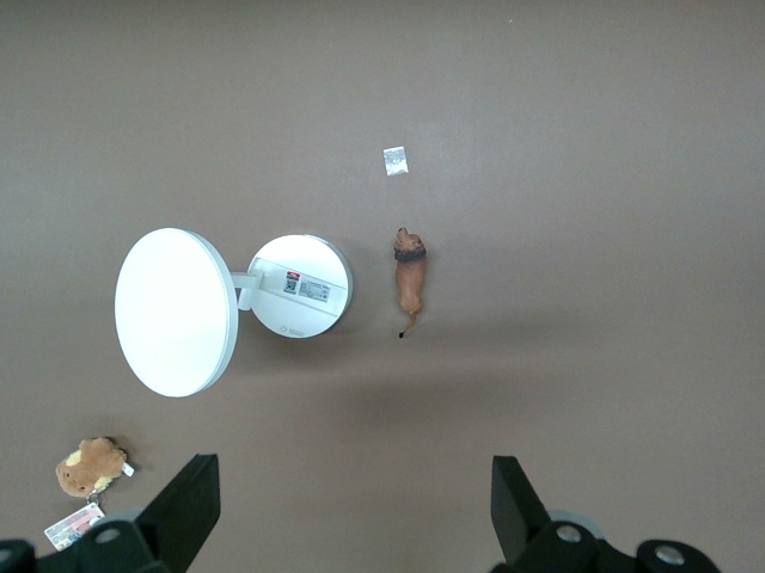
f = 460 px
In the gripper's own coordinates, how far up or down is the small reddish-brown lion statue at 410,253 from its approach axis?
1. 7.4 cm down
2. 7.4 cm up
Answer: 2
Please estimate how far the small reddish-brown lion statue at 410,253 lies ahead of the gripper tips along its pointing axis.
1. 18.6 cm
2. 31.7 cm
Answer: 2
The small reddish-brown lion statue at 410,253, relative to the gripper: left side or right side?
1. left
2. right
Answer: 2
